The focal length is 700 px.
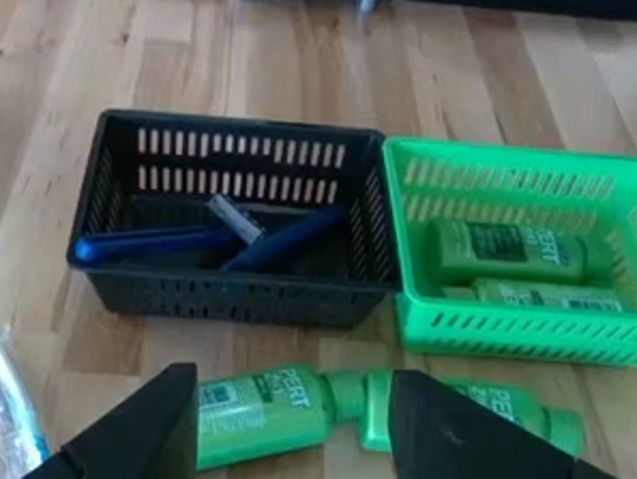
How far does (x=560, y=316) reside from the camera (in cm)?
33.0

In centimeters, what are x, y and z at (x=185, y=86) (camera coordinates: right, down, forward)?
(-9.4, -10.6, 48.5)

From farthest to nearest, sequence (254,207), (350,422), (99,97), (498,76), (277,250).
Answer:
1. (498,76)
2. (99,97)
3. (254,207)
4. (277,250)
5. (350,422)

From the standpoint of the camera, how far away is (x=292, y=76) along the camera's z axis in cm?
51.5

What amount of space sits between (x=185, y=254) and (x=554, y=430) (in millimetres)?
196

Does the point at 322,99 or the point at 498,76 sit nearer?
the point at 322,99

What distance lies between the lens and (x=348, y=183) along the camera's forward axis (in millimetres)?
407

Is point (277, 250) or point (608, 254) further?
point (608, 254)

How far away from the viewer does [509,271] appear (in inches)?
14.99

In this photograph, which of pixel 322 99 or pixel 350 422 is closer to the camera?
pixel 350 422

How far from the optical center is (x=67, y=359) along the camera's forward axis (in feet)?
1.07

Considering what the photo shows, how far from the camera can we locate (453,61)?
0.56 m

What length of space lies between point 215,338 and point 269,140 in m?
0.11

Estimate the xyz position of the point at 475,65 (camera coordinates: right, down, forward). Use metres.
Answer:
(0.117, -0.132, 0.560)

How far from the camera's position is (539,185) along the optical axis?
16.06 inches

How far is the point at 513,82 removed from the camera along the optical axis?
1.808 ft

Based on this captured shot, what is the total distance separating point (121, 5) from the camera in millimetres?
542

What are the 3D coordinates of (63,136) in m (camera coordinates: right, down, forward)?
(-0.163, -0.066, 0.432)

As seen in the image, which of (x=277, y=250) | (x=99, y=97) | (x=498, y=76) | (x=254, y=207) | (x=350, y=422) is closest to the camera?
(x=350, y=422)

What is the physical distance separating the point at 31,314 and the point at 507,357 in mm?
245

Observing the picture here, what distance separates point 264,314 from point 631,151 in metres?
0.31

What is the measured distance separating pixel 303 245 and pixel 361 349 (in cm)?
6.7

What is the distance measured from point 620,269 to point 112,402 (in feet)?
0.93
